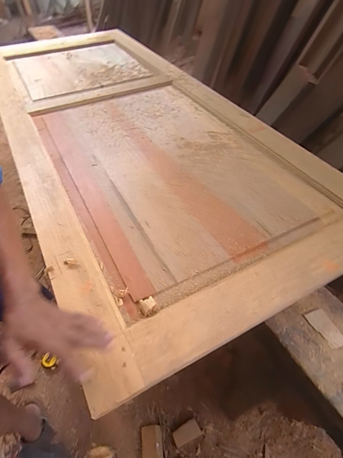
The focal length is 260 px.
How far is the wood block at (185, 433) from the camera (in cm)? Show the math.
Edges: (173, 440), (199, 425)
Real size ≈ 10.4 cm
Apparent size = √((199 − 173)² + (440 − 425)²) = 30 px
Distance = focal length × real size ÷ apparent size = 260 × 10.4 ÷ 30 = 90.1 cm
